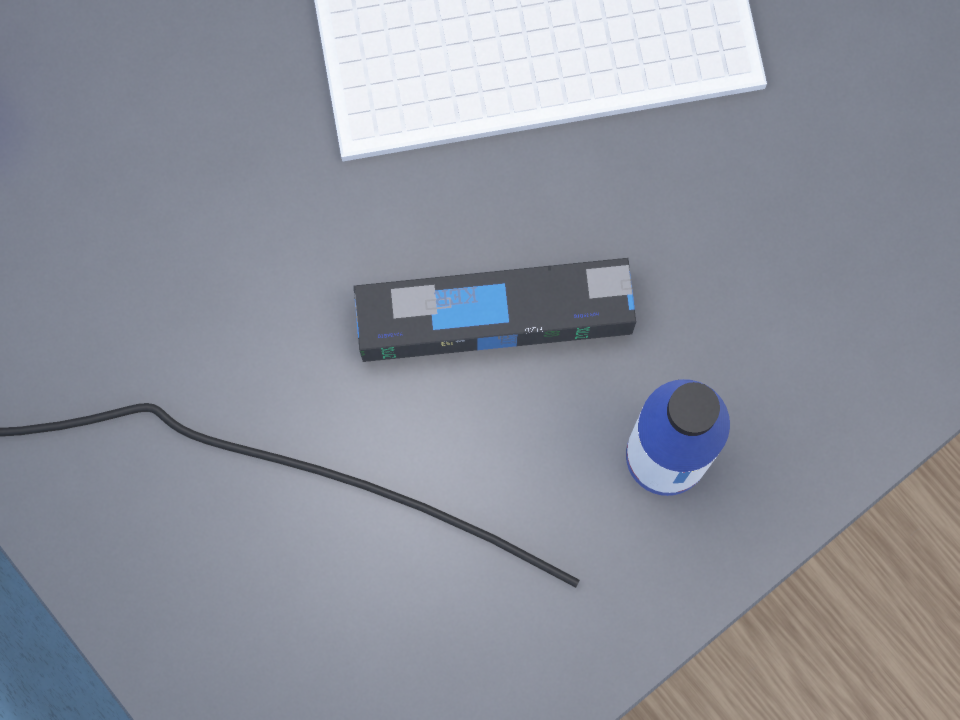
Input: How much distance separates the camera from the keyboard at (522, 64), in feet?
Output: 4.4 ft
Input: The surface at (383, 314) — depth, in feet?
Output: 4.2 ft
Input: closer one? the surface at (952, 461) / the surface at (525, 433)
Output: the surface at (525, 433)
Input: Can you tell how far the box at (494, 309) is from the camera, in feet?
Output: 4.2 ft
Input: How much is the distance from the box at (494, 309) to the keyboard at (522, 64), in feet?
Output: 0.6 ft
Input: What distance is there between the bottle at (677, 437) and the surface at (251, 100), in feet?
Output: 1.4 ft
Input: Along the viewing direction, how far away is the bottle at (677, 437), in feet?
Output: 3.8 ft
